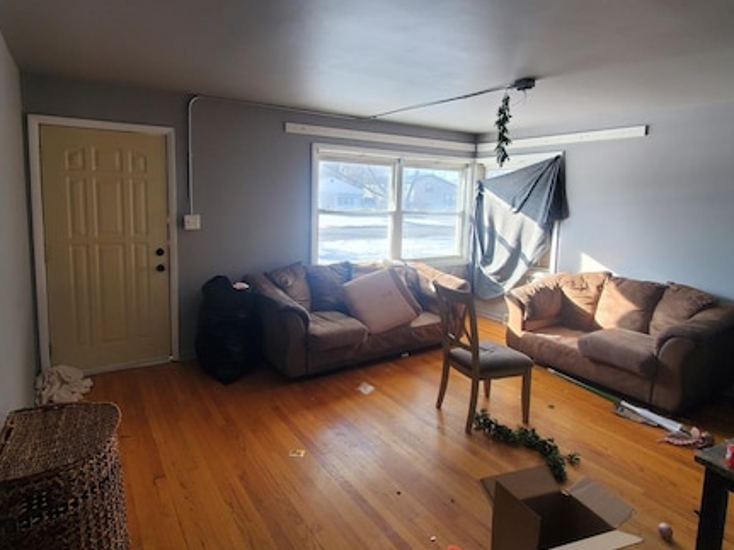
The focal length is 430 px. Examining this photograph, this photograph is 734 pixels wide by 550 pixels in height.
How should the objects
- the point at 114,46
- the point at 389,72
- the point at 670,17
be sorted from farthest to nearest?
1. the point at 389,72
2. the point at 114,46
3. the point at 670,17

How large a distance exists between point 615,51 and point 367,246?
10.2ft

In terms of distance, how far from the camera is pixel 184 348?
384 centimetres

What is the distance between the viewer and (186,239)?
365cm

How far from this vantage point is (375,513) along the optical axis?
2.19 m

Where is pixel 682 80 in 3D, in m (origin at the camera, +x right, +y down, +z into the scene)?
(2.09, -1.31, 2.74)

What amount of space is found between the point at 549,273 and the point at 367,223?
6.89 feet

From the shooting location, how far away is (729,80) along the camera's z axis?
2.72 meters

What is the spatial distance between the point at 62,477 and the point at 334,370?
7.69 ft

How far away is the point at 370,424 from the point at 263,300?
1.35 m

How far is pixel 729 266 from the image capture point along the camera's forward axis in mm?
3459

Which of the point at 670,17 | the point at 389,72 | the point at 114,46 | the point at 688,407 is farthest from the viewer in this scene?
the point at 688,407

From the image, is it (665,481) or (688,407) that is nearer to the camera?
(665,481)

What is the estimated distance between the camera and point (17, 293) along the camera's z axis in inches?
98.6

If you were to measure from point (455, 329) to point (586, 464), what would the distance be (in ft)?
3.40

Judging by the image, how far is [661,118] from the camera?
12.0 feet

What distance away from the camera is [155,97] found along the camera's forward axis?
10.8 ft

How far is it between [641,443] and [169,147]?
4013 mm

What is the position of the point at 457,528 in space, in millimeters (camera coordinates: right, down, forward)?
(406, 1129, 2112)

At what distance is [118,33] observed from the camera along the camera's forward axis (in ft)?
6.78

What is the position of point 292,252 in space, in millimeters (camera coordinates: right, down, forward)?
(-755, -256, 4247)

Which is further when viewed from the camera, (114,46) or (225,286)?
(225,286)

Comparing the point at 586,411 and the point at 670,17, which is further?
the point at 586,411
